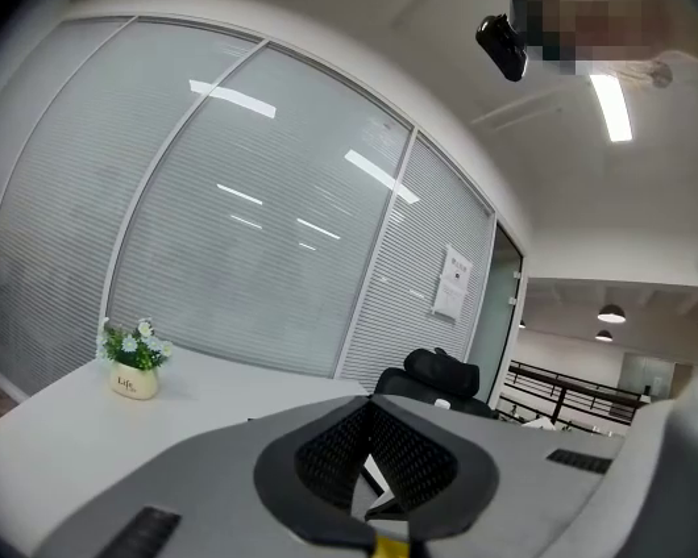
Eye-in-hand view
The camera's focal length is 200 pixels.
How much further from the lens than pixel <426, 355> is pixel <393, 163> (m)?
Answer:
0.249
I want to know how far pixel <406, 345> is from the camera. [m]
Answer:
1.170
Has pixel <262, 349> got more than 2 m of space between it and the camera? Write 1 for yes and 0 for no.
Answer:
0
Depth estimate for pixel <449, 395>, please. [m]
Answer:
0.737
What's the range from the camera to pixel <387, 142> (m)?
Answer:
1.128
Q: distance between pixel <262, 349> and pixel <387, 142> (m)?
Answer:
1.370
